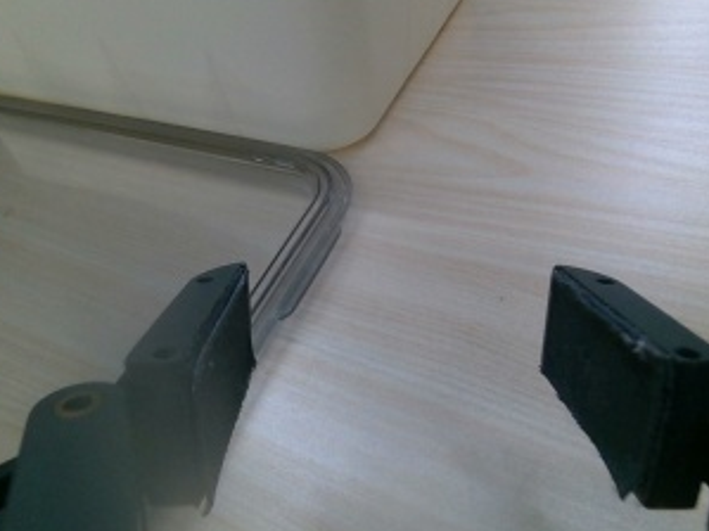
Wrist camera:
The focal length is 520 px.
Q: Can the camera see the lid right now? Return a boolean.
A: true
